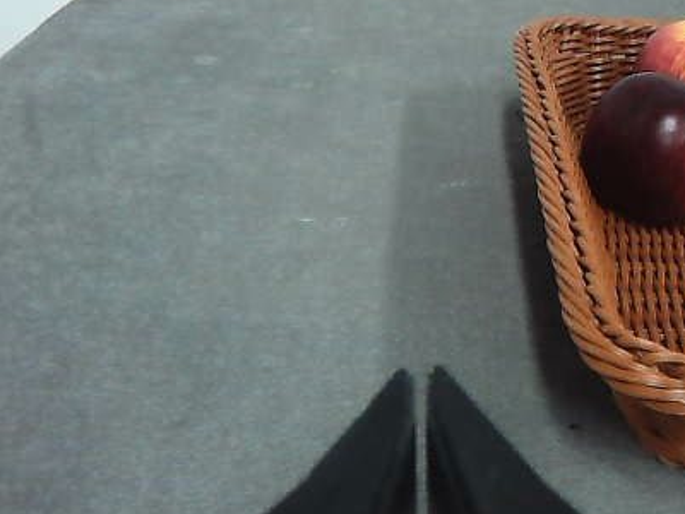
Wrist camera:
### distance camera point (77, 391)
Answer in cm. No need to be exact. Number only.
28

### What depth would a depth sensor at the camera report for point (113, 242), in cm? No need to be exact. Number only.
36

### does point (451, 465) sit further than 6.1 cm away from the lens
Yes

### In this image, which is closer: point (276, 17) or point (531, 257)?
point (531, 257)

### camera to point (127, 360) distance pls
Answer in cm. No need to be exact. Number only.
30

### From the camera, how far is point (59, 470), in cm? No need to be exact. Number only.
26

